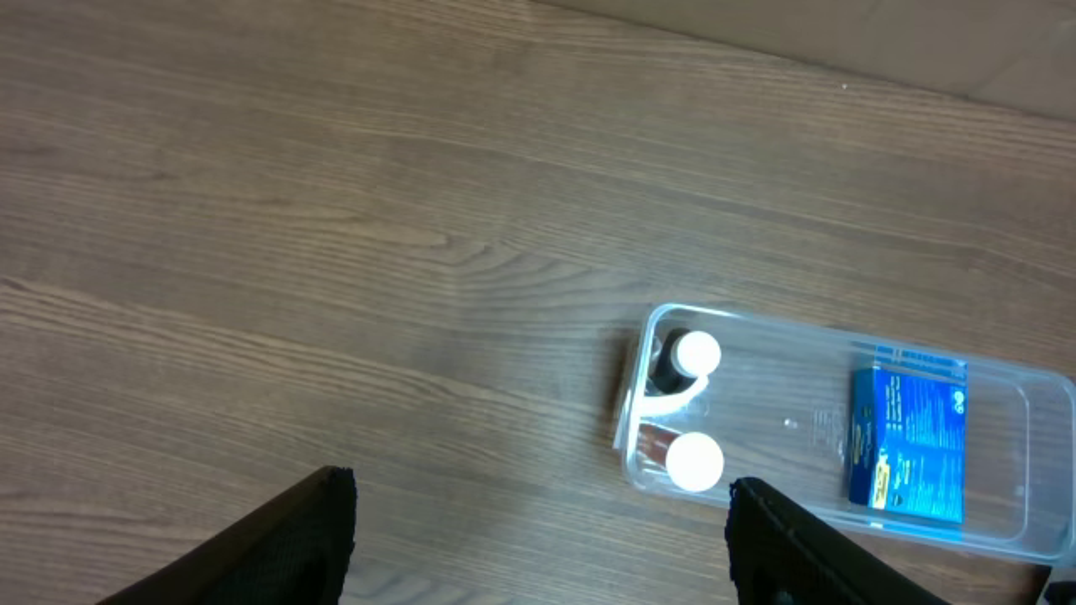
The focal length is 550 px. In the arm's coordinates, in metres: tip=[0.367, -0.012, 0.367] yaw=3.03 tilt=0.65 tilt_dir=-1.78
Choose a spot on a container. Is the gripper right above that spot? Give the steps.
Container: at (767, 404)
Going straight down, the gripper lands at: (508, 427)
Error right in the image ≈ 0.227 m
Error up in the image ≈ 0.021 m
Image right, in the arm's axes = (cos(yaw), sin(yaw)) = (cos(3.03), sin(3.03)) = (-0.994, 0.111)
Image up, in the arm's axes = (-sin(yaw), cos(yaw)) = (-0.111, -0.994)
Move = error right × image right + error up × image up = 0.227 × (-0.994, 0.111) + 0.021 × (-0.111, -0.994) = (-0.228, 0.004) m
New position = tip + move = (0.367, -0.012) + (-0.228, 0.004) = (0.139, -0.008) m
Distance to move = √((-0.228)² + 0.004²) = 0.228 m
Lined up (within 0.02 m)? 0.228 ≥ 0.02, so no
